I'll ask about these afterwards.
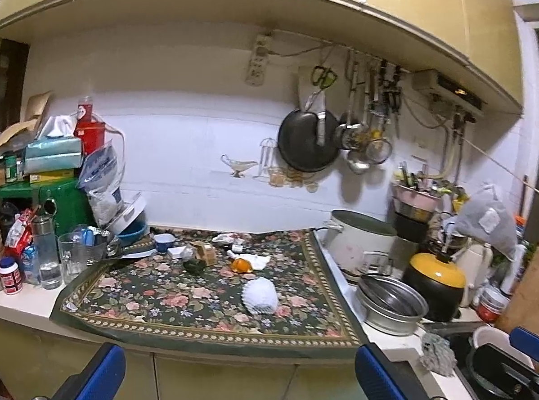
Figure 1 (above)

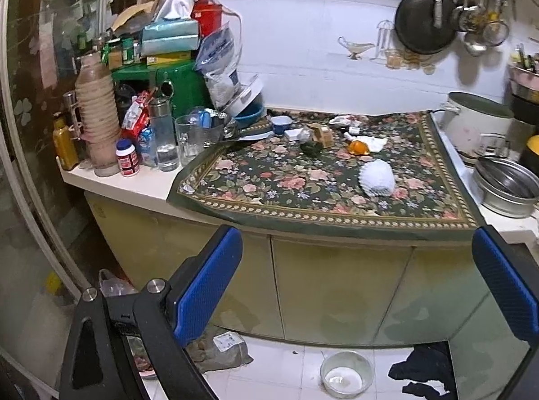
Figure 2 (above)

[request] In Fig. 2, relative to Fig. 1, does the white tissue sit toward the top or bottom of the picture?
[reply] top
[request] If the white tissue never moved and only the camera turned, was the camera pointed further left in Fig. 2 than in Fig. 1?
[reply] yes
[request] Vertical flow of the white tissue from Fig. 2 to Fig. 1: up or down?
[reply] down
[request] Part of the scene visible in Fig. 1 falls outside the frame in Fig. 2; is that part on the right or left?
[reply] right
